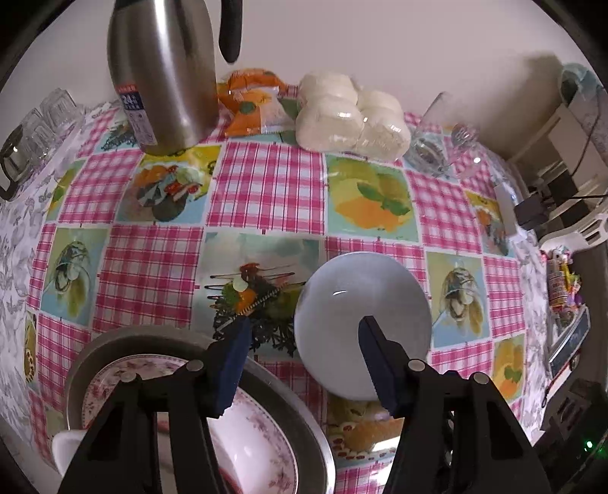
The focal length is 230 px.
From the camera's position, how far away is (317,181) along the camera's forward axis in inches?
10.07

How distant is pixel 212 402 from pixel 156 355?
0.317ft

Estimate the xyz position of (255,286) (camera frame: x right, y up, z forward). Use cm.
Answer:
(-4.4, -2.3, 21.1)

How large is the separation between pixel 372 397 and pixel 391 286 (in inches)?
3.75

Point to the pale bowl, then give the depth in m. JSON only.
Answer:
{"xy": [342, 317], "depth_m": 0.196}

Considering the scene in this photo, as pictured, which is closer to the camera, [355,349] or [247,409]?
[247,409]

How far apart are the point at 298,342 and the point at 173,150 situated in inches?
10.64

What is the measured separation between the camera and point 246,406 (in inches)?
5.40

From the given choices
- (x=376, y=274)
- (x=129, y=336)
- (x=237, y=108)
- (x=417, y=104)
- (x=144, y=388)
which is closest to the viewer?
(x=144, y=388)

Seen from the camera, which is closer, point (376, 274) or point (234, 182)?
point (376, 274)

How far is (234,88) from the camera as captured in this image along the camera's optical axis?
0.25m

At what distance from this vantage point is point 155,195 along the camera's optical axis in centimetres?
22.2

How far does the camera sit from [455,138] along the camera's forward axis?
0.23 meters

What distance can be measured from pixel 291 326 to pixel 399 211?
0.18 meters

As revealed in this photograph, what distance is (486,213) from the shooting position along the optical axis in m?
0.30

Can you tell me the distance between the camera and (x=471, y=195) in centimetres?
31.0

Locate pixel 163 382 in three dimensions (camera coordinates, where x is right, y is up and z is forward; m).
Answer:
(-0.052, -0.045, 0.067)

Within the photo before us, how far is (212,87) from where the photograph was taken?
0.21 metres
